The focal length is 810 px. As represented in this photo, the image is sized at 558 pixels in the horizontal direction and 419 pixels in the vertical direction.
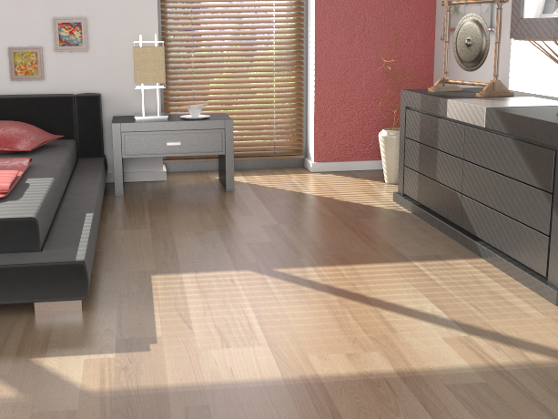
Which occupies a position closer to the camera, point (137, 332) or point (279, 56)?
point (137, 332)

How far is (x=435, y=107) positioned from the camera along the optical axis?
3859 mm

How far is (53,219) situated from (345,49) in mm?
2579

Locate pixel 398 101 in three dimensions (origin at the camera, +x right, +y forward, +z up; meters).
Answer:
(0.78, 5.39, 0.71)

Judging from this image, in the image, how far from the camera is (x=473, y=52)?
3947mm

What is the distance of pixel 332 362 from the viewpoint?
7.62 feet

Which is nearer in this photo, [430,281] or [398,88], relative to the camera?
[430,281]

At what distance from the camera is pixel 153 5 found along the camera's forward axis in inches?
192

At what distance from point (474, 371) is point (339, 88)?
327 cm

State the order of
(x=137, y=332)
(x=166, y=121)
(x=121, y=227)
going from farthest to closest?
(x=166, y=121) > (x=121, y=227) > (x=137, y=332)

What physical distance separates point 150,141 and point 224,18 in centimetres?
117

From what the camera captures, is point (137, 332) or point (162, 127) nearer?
point (137, 332)

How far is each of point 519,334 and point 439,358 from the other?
337mm

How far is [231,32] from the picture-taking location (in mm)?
5271

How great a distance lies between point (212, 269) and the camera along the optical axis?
10.6ft

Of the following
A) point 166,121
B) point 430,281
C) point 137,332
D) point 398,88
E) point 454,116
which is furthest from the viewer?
point 398,88

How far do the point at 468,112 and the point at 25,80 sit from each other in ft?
8.95

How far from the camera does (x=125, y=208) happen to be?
14.2 feet

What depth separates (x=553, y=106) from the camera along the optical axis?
3362 mm

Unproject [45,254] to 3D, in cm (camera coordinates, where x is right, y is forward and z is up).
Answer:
(-81, 274, -16)

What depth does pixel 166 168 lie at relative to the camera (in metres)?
5.41

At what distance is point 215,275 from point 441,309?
0.88 m

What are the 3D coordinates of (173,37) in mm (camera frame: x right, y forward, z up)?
(-688, 5220, 1118)
